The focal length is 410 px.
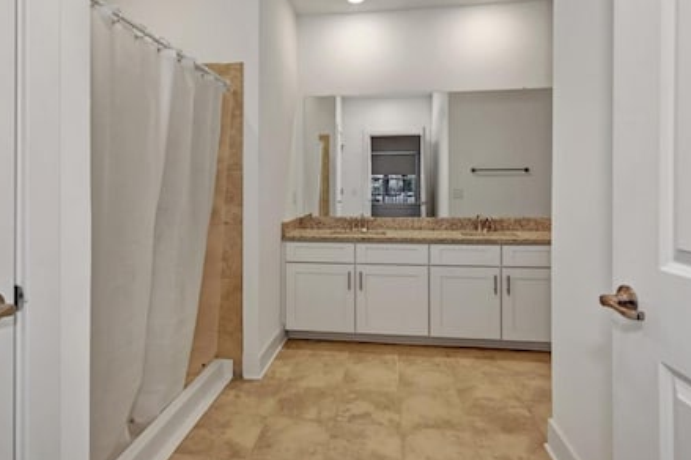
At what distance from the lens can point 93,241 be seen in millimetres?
1296

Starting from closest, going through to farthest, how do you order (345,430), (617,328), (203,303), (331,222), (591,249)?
(617,328) → (591,249) → (345,430) → (203,303) → (331,222)

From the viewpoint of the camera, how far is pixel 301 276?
3.08 metres

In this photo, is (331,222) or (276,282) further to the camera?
(331,222)

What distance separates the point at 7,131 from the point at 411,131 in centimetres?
297

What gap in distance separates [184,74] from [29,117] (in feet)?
3.24

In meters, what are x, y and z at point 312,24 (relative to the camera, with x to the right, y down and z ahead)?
(-0.28, -1.74, 3.34)

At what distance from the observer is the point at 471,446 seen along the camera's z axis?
6.23 ft

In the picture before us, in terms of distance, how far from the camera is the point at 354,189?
3534mm

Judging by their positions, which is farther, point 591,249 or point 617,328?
point 591,249

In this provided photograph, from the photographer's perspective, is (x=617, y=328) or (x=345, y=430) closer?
(x=617, y=328)

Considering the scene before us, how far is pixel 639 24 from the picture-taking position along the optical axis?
0.82 meters

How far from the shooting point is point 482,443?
1.92 metres

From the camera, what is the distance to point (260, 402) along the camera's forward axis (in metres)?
2.25

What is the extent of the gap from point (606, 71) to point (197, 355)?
7.72 feet

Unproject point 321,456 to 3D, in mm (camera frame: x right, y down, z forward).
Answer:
(-105, 962, 1803)

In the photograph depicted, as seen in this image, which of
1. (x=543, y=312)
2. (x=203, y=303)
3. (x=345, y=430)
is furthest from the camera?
(x=543, y=312)

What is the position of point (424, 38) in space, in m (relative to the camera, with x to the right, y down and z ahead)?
(0.64, -1.58, 3.29)

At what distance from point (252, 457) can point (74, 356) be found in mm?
994

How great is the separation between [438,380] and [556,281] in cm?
111

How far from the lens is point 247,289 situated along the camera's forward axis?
99.2 inches

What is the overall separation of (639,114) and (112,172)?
147cm

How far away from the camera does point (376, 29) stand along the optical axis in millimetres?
3311
